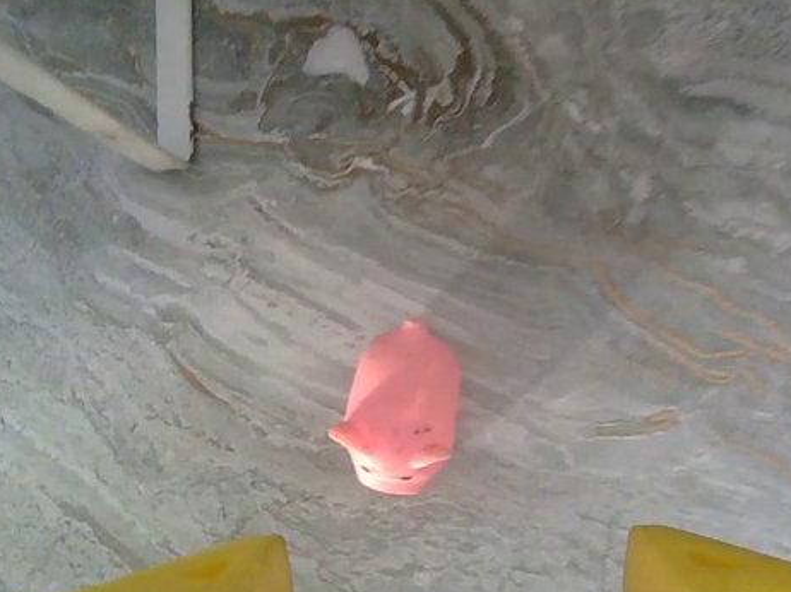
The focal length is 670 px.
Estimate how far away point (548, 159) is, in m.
0.207
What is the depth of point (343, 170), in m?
0.212
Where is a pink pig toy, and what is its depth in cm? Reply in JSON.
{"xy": [398, 433], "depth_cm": 17.8}
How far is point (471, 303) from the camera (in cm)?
20.5
